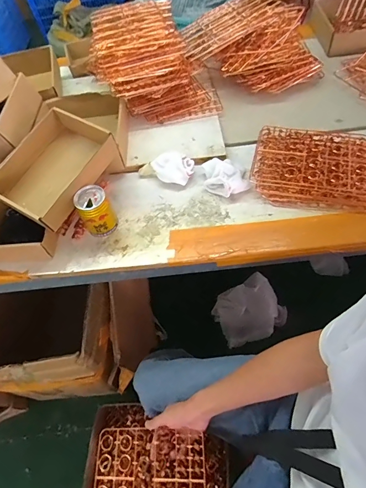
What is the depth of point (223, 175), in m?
0.670
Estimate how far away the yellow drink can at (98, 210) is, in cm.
63.3
